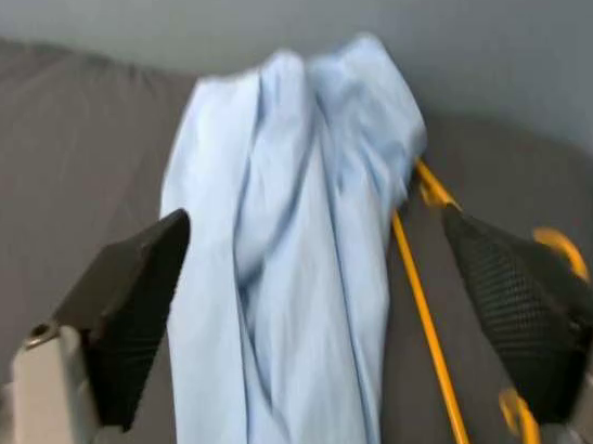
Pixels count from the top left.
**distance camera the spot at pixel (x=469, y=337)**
42.8 centimetres.

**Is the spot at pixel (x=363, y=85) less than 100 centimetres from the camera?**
Yep.

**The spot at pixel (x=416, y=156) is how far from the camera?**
52.6 centimetres.

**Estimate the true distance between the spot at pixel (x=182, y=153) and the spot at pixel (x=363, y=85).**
28.2 centimetres.

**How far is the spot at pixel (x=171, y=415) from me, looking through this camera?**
39.7 centimetres.

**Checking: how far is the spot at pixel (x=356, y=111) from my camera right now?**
52.6 centimetres.

